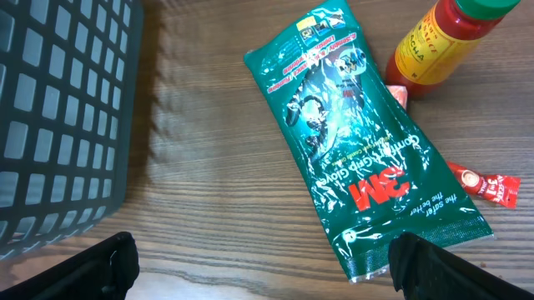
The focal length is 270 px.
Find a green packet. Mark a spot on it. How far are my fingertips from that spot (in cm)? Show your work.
Where the fingertips would meet: pixel (265, 246), depth ≈ 9.5 cm
Green packet: pixel (386, 191), depth ≈ 27.1 cm
Forward = object depth − fingertip depth = 27.1 − 9.5 = 17.6 cm
Right of the fingertips ≈ 12.0 cm
Down from the fingertips ≈ 0.7 cm
Straight-line distance = √(forward² + right² + down²) = √(17.6² + 12.0² + 0.7²) = 21.3 cm
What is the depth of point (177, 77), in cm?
37.1
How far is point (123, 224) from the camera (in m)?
0.349
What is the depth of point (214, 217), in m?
0.335
